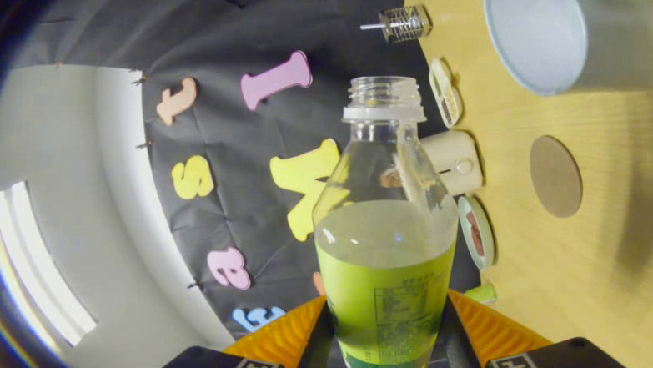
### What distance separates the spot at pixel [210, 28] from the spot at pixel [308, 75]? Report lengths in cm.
58.6 centimetres

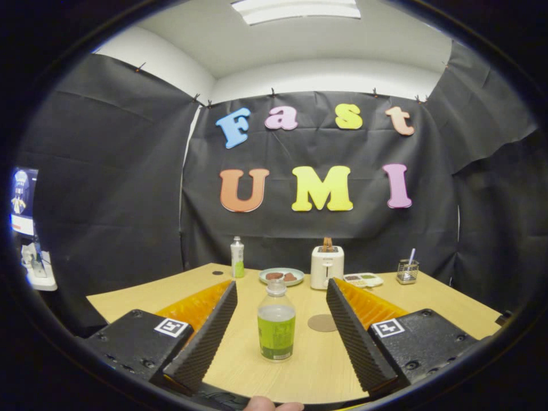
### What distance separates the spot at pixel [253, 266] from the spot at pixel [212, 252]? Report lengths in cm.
26.7 centimetres

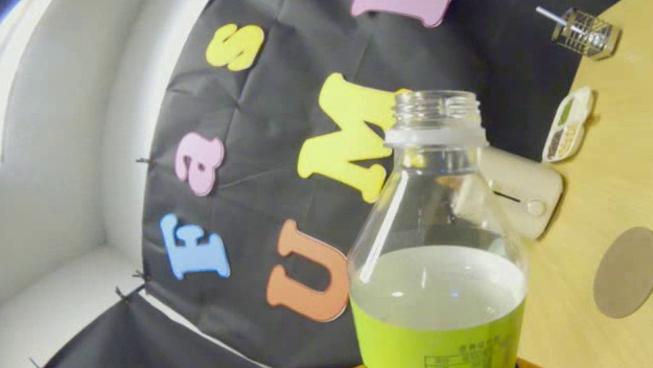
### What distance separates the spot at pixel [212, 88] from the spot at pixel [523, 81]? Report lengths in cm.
92.5 centimetres

